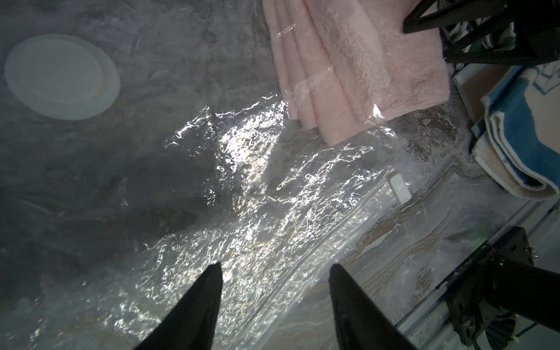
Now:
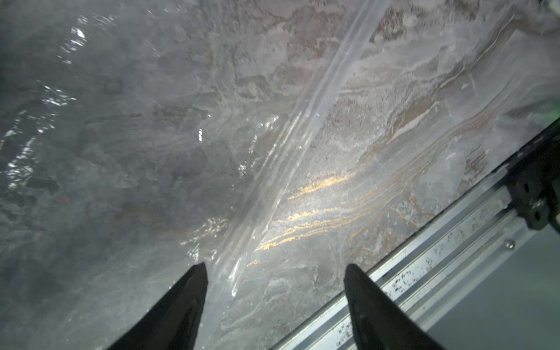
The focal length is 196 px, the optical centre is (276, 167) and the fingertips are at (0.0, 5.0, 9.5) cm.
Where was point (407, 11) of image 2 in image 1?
[380, 148]
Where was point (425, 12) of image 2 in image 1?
[393, 150]
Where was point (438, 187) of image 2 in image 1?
[394, 301]
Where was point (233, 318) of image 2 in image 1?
out of view
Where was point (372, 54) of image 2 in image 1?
[352, 180]
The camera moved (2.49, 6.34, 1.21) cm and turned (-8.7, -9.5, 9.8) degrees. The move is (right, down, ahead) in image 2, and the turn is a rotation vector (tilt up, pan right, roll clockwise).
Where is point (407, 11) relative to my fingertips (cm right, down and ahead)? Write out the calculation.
Match in image 1: (380, 148)
Lens distortion: small, but non-square pixels can throw off triangulation
Depth ≈ 18.9 cm
Right of the camera ≈ 12.7 cm
Down from the camera ≈ -14.1 cm
Offset = (right, down, depth) - fingertips = (12.7, -14.1, 18.9) - (0.0, 5.0, 9.5) = (12.7, -19.1, 9.4) cm
Between the fingers? no
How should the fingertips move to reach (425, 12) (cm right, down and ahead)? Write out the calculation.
Match in image 1: (393, 150)
Lens distortion: small, but non-square pixels can throw off triangulation
Depth ≈ 19.3 cm
Right of the camera ≈ 14.8 cm
Down from the camera ≈ -14.3 cm
Offset = (right, down, depth) - fingertips = (14.8, -14.3, 19.3) - (0.0, 5.0, 9.5) = (14.8, -19.3, 9.8) cm
Between the fingers? no
